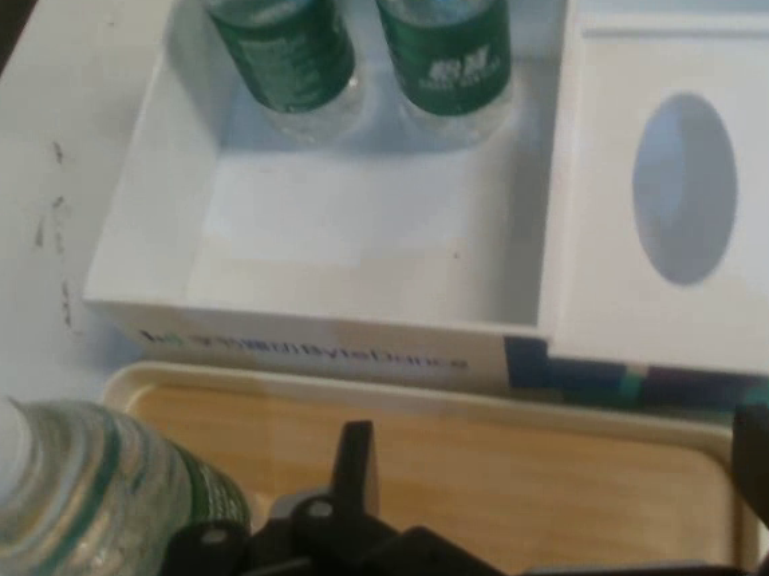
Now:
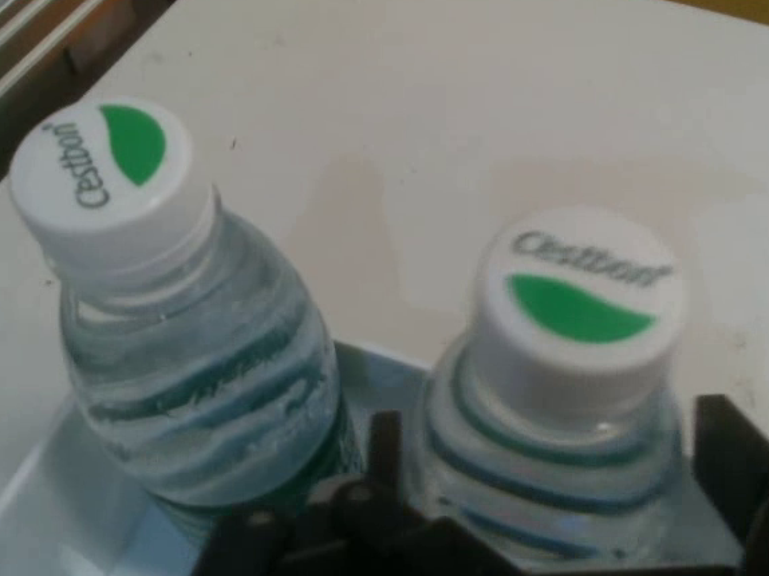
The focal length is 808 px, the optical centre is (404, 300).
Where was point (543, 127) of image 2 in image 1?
out of view
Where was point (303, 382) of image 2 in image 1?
out of view
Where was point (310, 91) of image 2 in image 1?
out of view
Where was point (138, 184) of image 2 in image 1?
out of view
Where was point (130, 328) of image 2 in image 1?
out of view
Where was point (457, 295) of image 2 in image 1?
out of view
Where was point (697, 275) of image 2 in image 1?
out of view
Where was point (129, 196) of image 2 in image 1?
out of view
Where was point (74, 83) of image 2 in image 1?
out of view
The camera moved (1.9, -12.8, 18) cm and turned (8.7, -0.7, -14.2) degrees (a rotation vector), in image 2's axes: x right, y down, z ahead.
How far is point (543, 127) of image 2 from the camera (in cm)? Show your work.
Same point in image 1: out of view, so can't triangulate
Estimated depth ≈ 40.5 cm
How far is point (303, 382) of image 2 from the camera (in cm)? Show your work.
Same point in image 1: out of view, so can't triangulate
Estimated depth ≈ 19.2 cm
